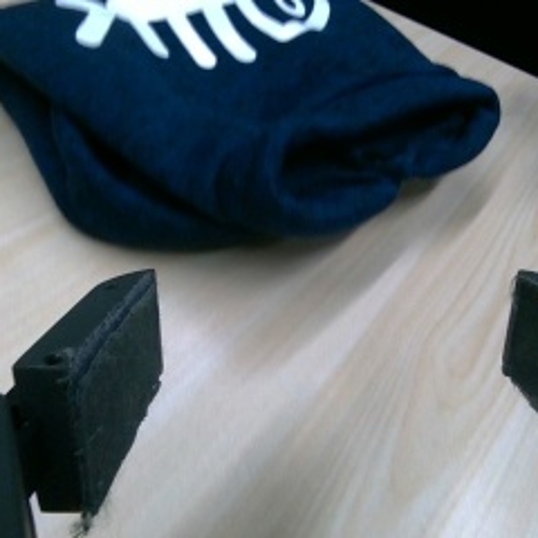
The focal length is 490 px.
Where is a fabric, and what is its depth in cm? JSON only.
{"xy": [229, 122], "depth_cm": 18.5}
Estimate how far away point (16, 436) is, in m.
0.063
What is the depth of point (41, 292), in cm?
16.4
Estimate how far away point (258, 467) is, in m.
0.139
